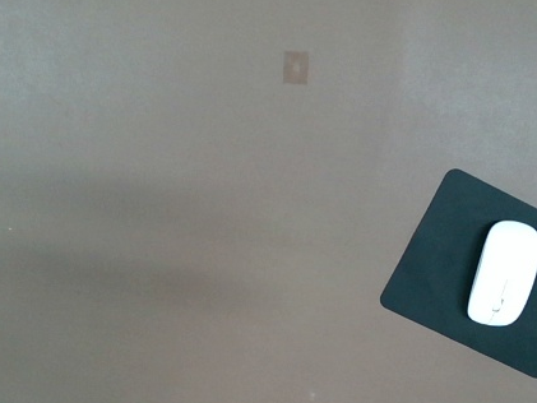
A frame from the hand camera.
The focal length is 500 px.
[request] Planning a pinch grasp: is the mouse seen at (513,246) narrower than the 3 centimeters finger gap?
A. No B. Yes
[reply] A. No
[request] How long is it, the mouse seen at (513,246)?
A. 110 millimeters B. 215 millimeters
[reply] A. 110 millimeters
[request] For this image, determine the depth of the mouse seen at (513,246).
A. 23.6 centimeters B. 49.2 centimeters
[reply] B. 49.2 centimeters
